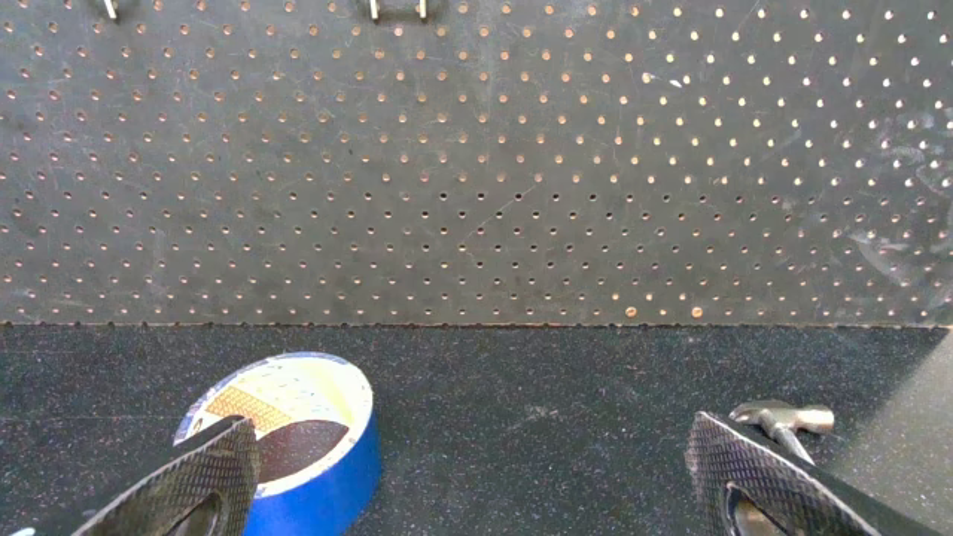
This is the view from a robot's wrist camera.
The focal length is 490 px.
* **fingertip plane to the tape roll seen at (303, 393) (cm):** 14.0
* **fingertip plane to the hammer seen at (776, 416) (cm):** 13.2
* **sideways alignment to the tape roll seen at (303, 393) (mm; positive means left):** 102
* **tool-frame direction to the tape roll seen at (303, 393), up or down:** down
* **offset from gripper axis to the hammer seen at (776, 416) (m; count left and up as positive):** -0.168, -0.127
